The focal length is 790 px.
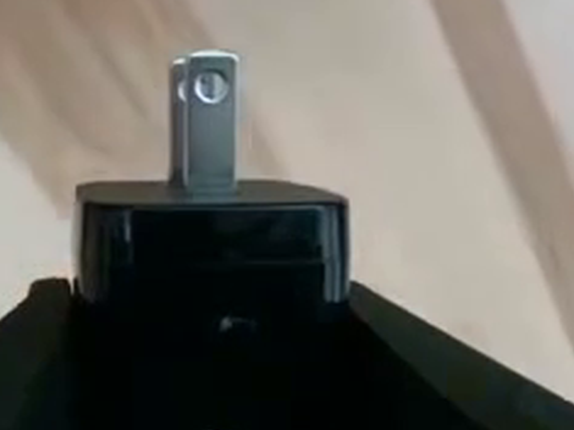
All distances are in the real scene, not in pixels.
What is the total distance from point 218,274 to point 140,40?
8.1 centimetres

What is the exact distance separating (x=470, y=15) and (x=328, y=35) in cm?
3.3

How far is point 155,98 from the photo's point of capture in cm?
16.1

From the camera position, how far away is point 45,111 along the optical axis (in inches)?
6.01

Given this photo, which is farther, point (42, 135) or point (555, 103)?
point (555, 103)

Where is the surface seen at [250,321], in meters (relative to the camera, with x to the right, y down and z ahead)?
(-0.004, 0.012, 0.089)

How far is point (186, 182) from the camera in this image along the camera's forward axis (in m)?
0.10

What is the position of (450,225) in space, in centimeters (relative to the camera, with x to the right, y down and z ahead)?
(3.9, 0.3, 20.7)

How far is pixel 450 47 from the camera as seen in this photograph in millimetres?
182

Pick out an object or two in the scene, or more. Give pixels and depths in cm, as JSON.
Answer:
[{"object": "small black plug", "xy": [213, 345], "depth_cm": 8.8}]

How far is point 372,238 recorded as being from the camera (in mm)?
200

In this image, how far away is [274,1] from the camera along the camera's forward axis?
0.16 meters

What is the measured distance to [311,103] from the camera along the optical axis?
0.576ft

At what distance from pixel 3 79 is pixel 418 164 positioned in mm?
98

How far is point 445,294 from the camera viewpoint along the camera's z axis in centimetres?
21.8

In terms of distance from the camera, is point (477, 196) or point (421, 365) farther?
point (477, 196)

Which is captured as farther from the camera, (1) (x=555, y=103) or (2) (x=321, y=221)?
(1) (x=555, y=103)

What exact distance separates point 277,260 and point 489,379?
0.96 inches
